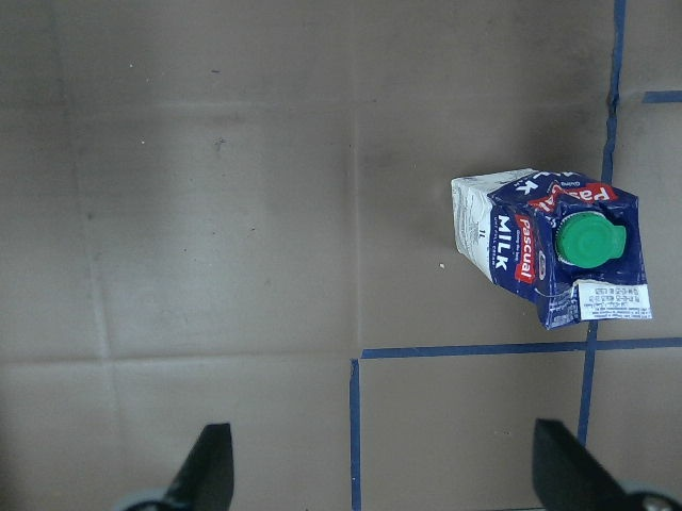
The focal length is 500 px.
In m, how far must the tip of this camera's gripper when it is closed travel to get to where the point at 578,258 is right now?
0.181

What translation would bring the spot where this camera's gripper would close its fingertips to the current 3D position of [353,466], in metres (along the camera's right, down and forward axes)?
(-0.001, 0.164, 0.358)

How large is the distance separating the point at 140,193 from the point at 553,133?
379 mm

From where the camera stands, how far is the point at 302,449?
20.20 inches

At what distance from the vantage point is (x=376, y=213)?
461 millimetres

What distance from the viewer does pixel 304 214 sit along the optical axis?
0.460 metres

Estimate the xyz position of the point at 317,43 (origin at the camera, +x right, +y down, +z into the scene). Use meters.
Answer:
(-0.023, -0.183, 0.427)

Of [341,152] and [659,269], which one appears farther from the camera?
[659,269]

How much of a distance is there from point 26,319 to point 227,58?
0.316 metres

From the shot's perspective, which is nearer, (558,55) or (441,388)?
(558,55)

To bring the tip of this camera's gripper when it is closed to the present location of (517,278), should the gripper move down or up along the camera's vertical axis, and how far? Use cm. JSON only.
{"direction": "up", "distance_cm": 4.3}

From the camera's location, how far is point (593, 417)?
1.681 ft

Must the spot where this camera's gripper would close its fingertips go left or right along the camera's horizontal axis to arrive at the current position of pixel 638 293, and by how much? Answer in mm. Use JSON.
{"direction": "right", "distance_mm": 157}

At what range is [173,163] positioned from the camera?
447mm

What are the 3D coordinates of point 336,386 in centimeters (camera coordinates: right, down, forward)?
(-0.7, 13.2, 49.8)

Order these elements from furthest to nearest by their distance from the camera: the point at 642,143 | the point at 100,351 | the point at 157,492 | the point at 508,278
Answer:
the point at 157,492, the point at 100,351, the point at 642,143, the point at 508,278

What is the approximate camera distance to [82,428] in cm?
50.3

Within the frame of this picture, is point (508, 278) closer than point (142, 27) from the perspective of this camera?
Yes

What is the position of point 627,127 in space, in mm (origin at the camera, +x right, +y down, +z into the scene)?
(257, -116, 447)

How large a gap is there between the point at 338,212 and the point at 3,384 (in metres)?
0.377

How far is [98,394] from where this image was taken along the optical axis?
19.51 inches

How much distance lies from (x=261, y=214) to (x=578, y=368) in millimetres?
350

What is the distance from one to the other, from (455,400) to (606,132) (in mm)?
293

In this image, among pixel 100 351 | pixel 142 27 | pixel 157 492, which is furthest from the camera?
pixel 157 492

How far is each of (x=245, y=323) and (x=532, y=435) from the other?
1.043 ft

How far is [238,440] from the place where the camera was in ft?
1.671

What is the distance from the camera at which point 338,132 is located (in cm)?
44.4
